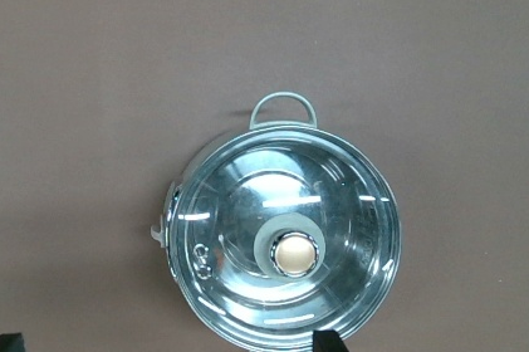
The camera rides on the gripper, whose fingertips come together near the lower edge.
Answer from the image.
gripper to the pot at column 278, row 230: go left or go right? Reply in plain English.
From the hand's current position, the pot is to the right.

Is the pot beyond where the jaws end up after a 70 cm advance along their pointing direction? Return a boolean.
false

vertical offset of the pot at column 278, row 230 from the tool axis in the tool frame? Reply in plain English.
The gripper's vertical error to the pot at column 278, row 230, expressed in its own frame, is 4.1 cm down.

